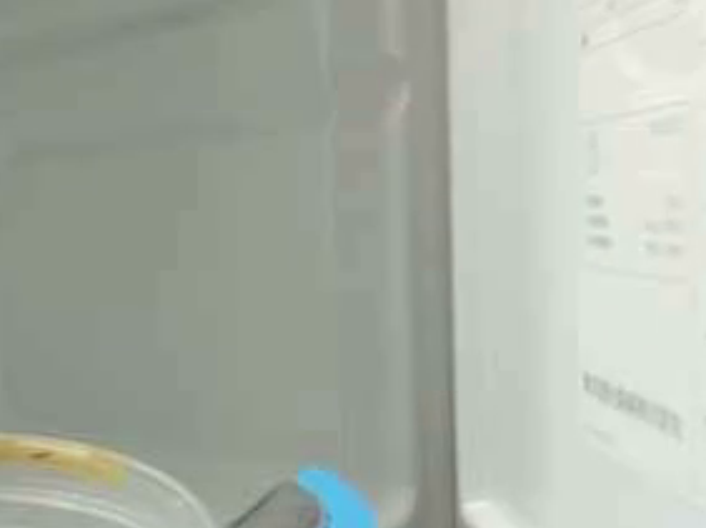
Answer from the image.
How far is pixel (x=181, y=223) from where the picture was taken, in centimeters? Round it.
The z-distance from the camera to pixel (x=181, y=223) is 43 cm.
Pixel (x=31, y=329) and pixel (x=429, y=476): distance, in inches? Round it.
In the real scene, pixel (x=31, y=329) and pixel (x=429, y=476) are separated by 9 in, point to point.
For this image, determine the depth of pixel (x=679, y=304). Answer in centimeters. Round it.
From the lens, pixel (x=679, y=304) is about 19 cm away.
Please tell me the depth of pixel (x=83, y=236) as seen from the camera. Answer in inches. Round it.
In camera coordinates, pixel (x=83, y=236) has a depth of 19 in.
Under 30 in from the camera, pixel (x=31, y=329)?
yes
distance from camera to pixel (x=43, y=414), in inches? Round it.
Pixel (x=43, y=414) appears at a camera distance of 20 in.
